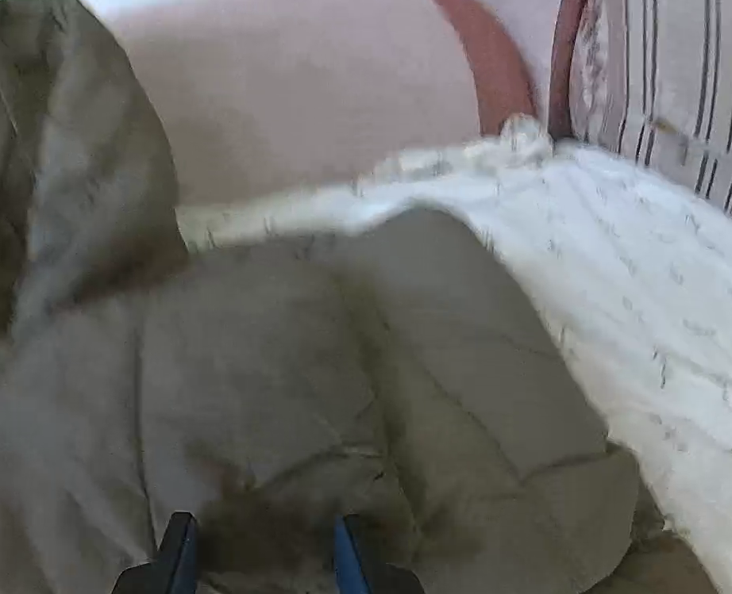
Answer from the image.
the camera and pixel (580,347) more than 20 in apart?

no

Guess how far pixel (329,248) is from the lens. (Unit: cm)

23.5

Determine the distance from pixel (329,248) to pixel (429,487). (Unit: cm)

12.8

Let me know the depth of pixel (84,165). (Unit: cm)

25.9

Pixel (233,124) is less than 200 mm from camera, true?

no

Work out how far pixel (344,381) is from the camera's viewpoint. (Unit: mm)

155

